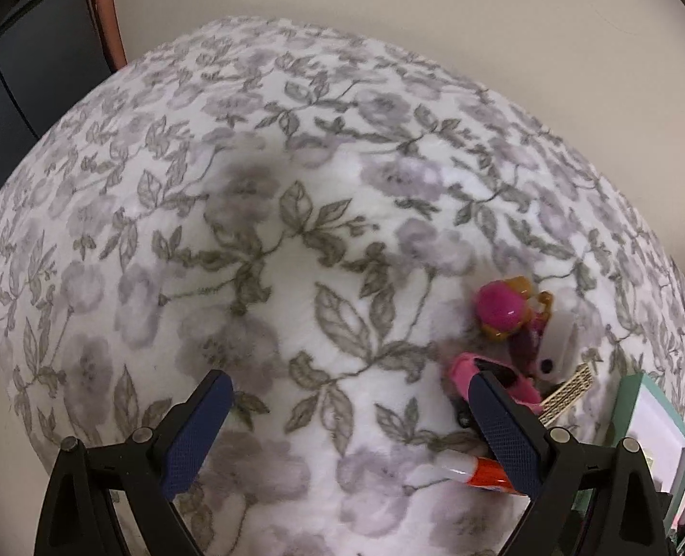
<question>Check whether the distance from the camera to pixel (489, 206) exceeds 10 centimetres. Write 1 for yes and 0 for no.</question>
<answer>1</answer>
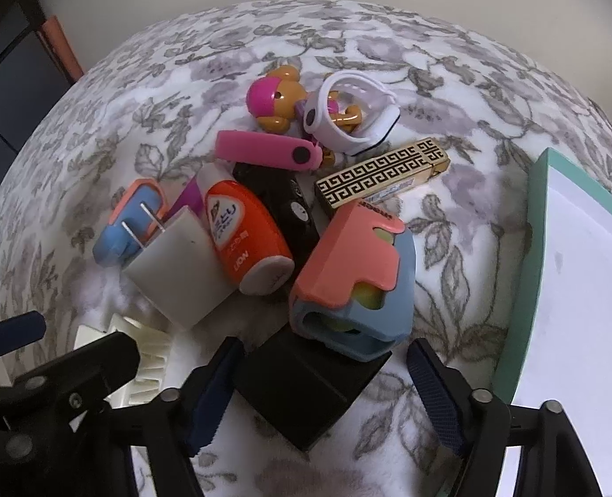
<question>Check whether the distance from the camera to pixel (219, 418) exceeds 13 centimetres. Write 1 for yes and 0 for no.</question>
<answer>0</answer>
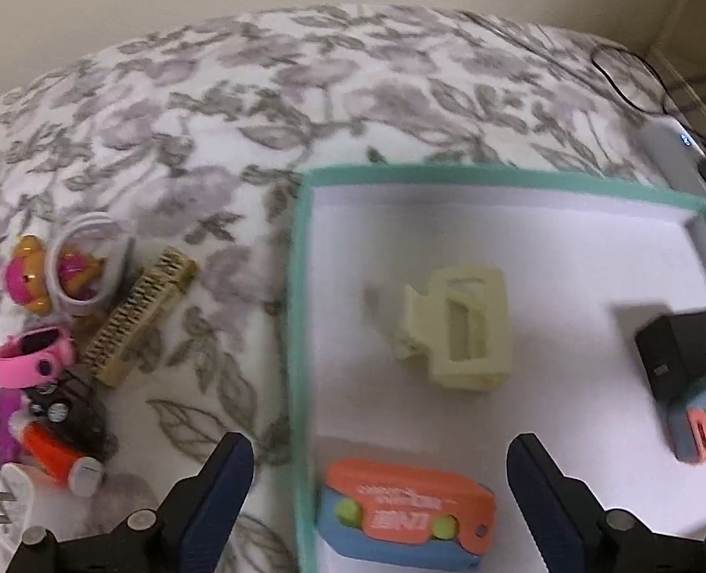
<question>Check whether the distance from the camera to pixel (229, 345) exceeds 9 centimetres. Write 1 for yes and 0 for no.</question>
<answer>1</answer>
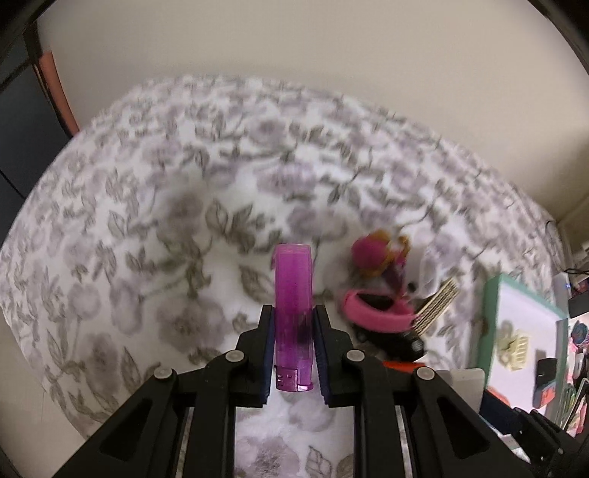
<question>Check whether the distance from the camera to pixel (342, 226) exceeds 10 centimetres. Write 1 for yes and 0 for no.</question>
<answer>1</answer>
